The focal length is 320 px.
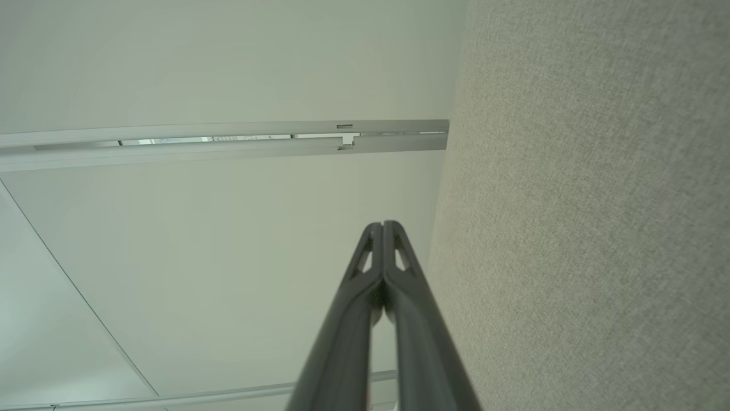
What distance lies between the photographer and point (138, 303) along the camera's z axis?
0.81 meters

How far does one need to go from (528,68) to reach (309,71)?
0.43m

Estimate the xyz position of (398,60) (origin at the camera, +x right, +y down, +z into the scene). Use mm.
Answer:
(60, -263, 566)

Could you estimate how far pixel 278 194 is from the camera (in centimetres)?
68.8

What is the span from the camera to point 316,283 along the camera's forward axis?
0.83 m

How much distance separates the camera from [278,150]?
0.64 metres

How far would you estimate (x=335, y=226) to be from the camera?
0.74 metres

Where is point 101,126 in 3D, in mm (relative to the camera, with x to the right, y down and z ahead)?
(-499, -149, 588)

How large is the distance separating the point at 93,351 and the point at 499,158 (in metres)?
1.19

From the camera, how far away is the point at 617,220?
0.518 ft

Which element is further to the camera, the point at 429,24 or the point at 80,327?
the point at 80,327

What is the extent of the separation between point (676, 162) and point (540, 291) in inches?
4.96

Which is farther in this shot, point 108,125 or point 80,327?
point 80,327

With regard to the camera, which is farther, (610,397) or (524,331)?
(524,331)

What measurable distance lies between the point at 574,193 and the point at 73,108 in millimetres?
785

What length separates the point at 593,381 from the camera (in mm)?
178

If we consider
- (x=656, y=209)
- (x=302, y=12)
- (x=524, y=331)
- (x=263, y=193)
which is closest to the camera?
(x=656, y=209)

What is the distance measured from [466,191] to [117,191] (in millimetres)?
697

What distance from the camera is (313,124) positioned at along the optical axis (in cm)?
61.5

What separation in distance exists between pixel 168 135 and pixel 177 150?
3.3cm

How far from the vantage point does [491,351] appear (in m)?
0.30

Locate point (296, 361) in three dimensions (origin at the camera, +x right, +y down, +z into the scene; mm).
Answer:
(-222, 504, 1013)

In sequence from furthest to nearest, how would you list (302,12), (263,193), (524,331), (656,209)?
1. (263,193)
2. (302,12)
3. (524,331)
4. (656,209)
